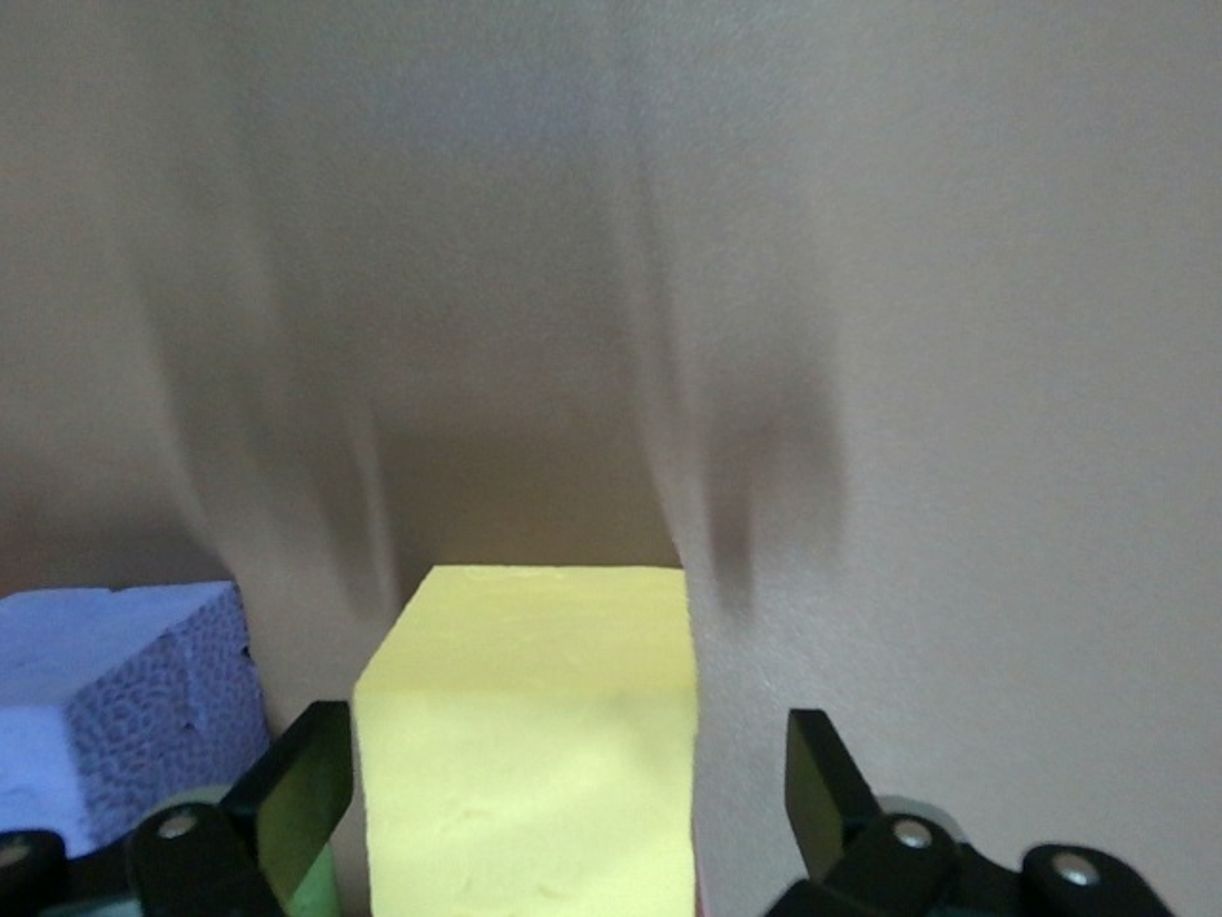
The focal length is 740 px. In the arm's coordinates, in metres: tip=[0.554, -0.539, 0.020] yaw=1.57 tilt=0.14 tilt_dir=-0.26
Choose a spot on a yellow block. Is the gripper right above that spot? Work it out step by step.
Yellow block: at (527, 746)
Going straight down, the gripper lands at: (570, 746)
Offset right in the image: about -0.003 m
Offset up in the image: about 0.023 m
Image right, in the arm's axes = (cos(yaw), sin(yaw)) = (cos(1.57), sin(1.57)) = (0.001, 1.000)
Image up, in the arm's axes = (-sin(yaw), cos(yaw)) = (-1.000, 0.001)
Move = offset right * image right + offset up * image up = -0.003 * (0.001, 1.000) + 0.023 * (-1.000, 0.001) = (-0.023, -0.003) m
Goal = tip + move = (0.554, -0.539) + (-0.023, -0.003) = (0.531, -0.542) m
Distance to move = sqrt((-0.023)^2 + (-0.003)^2) = 0.023 m
Lined up (within 0.02 m)? 0.023 >= 0.02, so no
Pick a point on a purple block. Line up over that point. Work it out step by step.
Purple block: at (115, 707)
Going straight down, the gripper lands at: (570, 746)
Offset right in the image: about -0.089 m
Offset up in the image: about 0.020 m
Image right, in the arm's axes = (cos(yaw), sin(yaw)) = (cos(1.57), sin(1.57)) = (0.001, 1.000)
Image up, in the arm's axes = (-sin(yaw), cos(yaw)) = (-1.000, 0.001)
Move = offset right * image right + offset up * image up = -0.089 * (0.001, 1.000) + 0.020 * (-1.000, 0.001) = (-0.020, -0.089) m
Goal = tip + move = (0.554, -0.539) + (-0.020, -0.089) = (0.534, -0.628) m
Distance to move = sqrt((-0.020)^2 + (-0.089)^2) = 0.091 m
Already lined up (within 0.02 m)? 0.091 >= 0.02, so no
